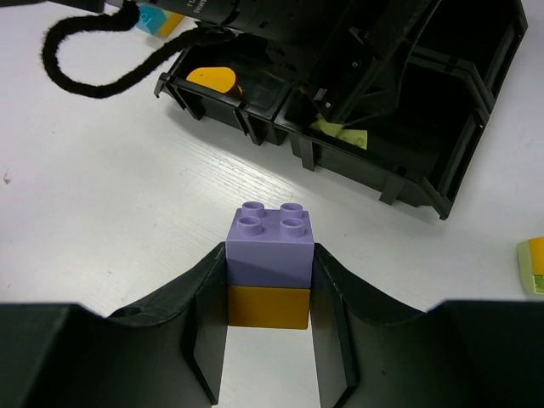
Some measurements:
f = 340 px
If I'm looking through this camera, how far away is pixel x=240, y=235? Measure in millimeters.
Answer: Somewhere near 122mm.
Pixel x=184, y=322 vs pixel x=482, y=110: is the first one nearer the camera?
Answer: yes
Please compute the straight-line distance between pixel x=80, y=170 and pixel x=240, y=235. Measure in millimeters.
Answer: I'd say 388mm.
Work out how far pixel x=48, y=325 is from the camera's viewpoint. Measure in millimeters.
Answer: About 34mm from the camera.
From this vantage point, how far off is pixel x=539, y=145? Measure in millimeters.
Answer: 341mm or so.
